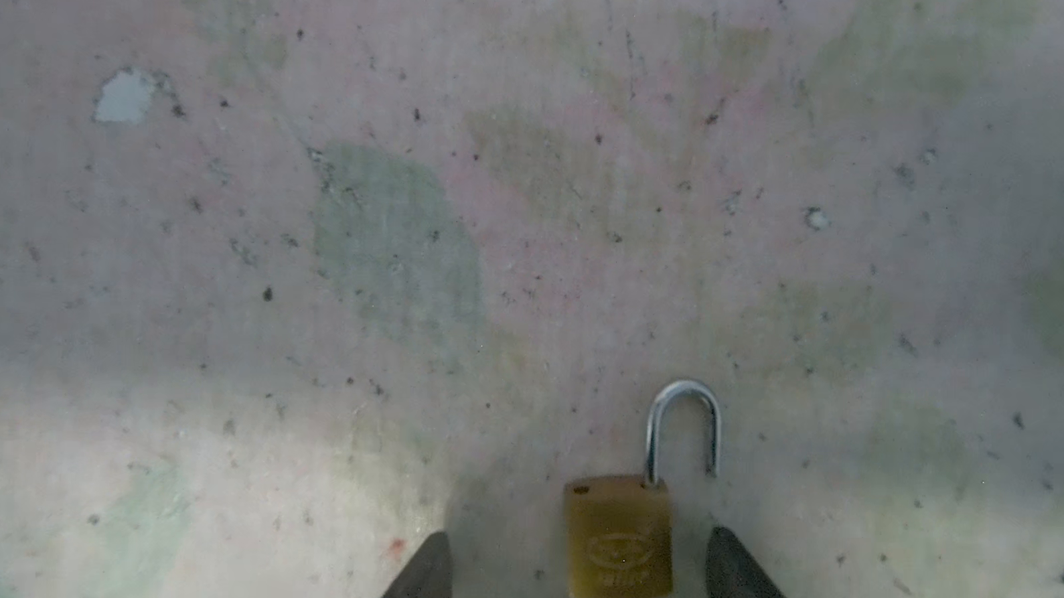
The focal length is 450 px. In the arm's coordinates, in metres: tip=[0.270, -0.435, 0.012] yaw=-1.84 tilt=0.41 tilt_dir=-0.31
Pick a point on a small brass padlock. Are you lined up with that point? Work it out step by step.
Small brass padlock: pixel (617, 509)
Where the gripper would land: (571, 553)
Offset right in the image ~ 0.008 m
Offset up in the image ~ 0.011 m
Image right, in the arm's axes = (cos(yaw), sin(yaw)) = (cos(-1.84), sin(-1.84)) = (-0.266, -0.964)
Image up, in the arm's axes = (-sin(yaw), cos(yaw)) = (0.964, -0.266)
Move = offset right * image right + offset up * image up = 0.008 * (-0.266, -0.964) + 0.011 * (0.964, -0.266) = (0.008, -0.011) m
New position = tip + move = (0.270, -0.435) + (0.008, -0.011) = (0.278, -0.446) m
Distance to move = sqrt(0.008**2 + (-0.011)**2) = 0.014 m
Lined up (within 0.02 m)? 0.014 < 0.02, so yes
